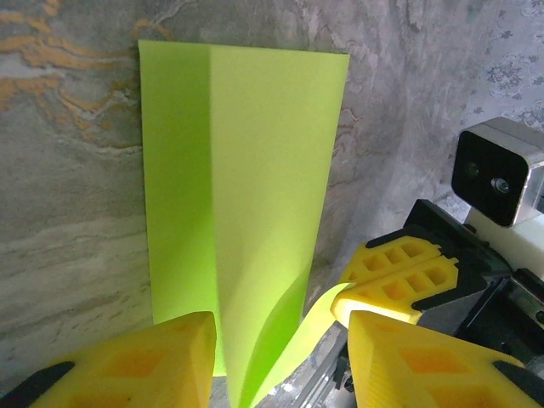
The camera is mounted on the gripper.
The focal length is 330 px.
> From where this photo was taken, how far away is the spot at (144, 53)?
6.3 cm
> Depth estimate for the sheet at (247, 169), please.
9.5 cm
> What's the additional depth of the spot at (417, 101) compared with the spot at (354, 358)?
16.1 cm
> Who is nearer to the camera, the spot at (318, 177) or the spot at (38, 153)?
the spot at (38, 153)
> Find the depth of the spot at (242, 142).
8.9 cm
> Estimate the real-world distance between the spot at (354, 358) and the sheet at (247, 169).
5.9 cm
